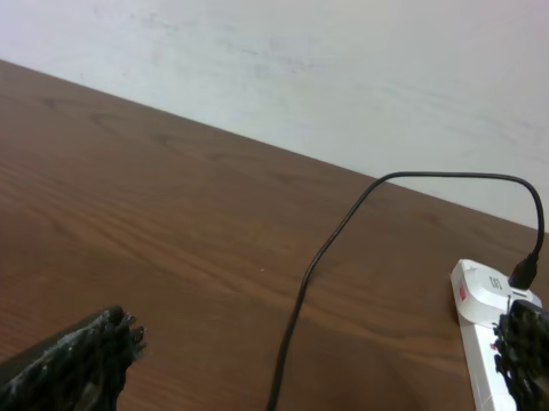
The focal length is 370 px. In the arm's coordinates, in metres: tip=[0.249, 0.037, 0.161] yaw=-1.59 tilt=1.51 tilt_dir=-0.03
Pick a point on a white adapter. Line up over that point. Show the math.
White adapter: at (485, 295)
Going straight down, the gripper lands: below the picture
Error right in the picture ≈ 0.179 m
Error up in the picture ≈ 0.179 m
Picture right, in the arm's axes = (cos(yaw), sin(yaw)) = (cos(-1.59), sin(-1.59)) = (-0.019, -1.000)
Picture up, in the arm's axes = (-sin(yaw), cos(yaw)) = (1.000, -0.019)
Move = error right × picture right + error up × picture up = 0.179 × (-0.019, -1.000) + 0.179 × (1.000, -0.019) = (0.176, -0.182) m
Target = tip + move = (0.249, 0.037) + (0.176, -0.182) = (0.425, -0.145) m
Length of the move = √(0.176² + (-0.182)²) = 0.253 m
Lined up before moving (within 0.02 m)? 0.253 ≥ 0.02, so no
